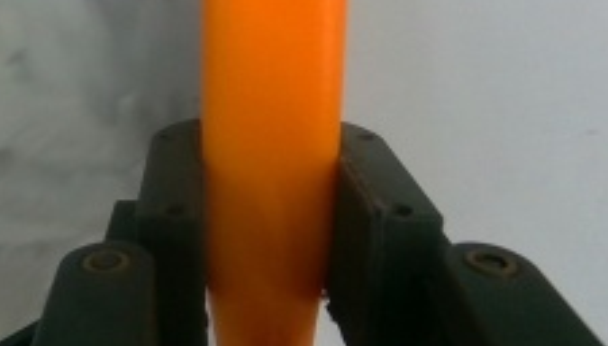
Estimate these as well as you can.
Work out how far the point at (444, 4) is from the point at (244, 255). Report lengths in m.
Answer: Just about 0.111 meters.
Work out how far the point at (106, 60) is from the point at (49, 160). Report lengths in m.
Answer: Just about 0.029 meters.
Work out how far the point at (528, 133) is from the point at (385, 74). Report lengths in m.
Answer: Just about 0.051 meters.
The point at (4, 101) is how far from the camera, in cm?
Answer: Its depth is about 12.9 centimeters.
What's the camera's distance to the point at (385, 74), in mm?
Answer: Around 168 millimeters.
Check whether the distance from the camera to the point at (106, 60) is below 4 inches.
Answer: nope
